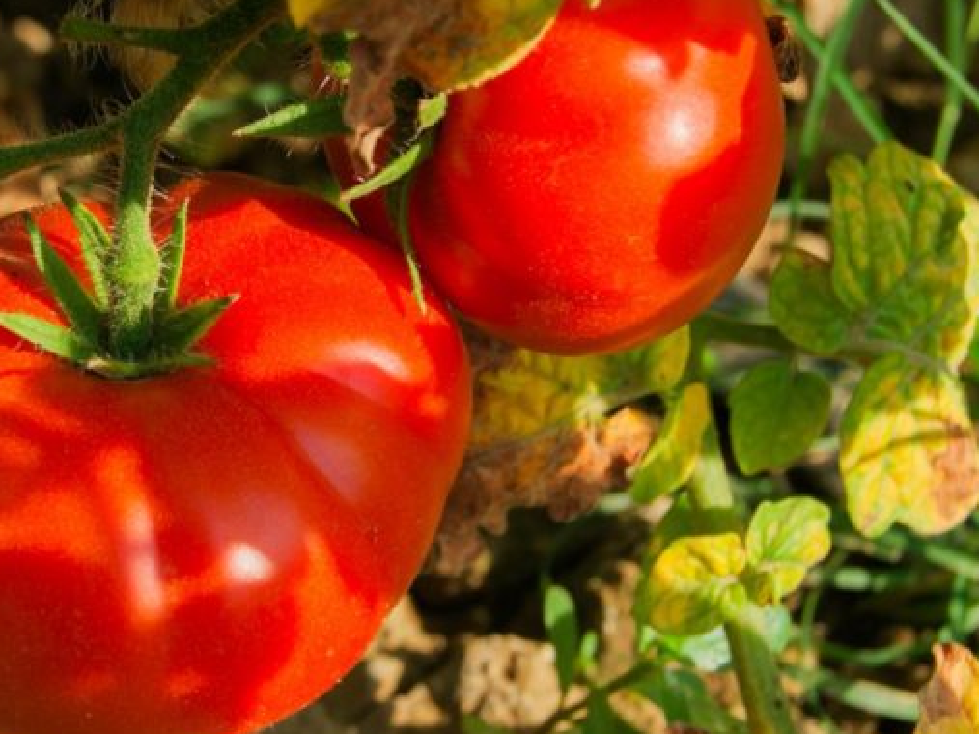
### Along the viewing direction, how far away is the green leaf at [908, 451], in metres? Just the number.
0.424

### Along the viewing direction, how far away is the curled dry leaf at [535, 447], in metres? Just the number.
0.440

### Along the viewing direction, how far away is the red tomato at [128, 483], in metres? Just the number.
0.359

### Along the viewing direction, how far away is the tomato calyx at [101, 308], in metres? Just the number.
0.373

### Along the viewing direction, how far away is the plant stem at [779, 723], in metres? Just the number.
0.424

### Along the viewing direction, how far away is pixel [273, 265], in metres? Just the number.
0.383

